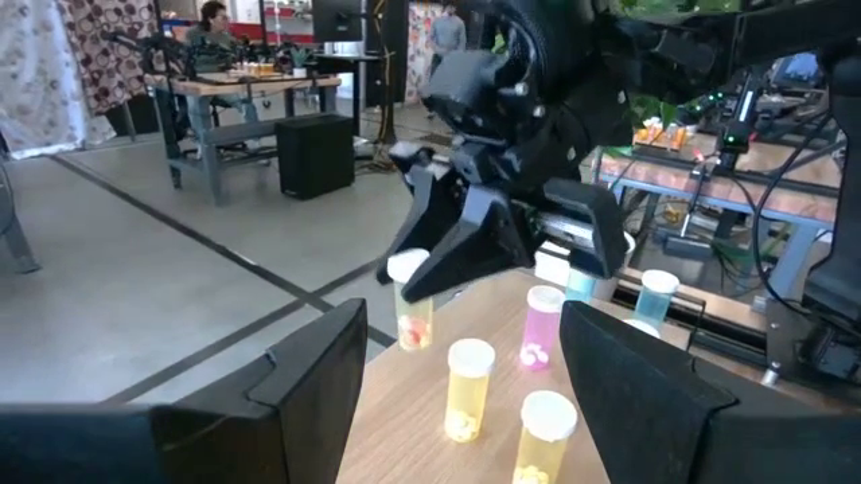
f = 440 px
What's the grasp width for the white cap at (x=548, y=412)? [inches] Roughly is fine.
1 in
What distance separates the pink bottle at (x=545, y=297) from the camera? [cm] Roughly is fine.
32 cm
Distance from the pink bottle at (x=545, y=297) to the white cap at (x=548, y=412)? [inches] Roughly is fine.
4 in
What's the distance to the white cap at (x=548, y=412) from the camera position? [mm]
217 mm
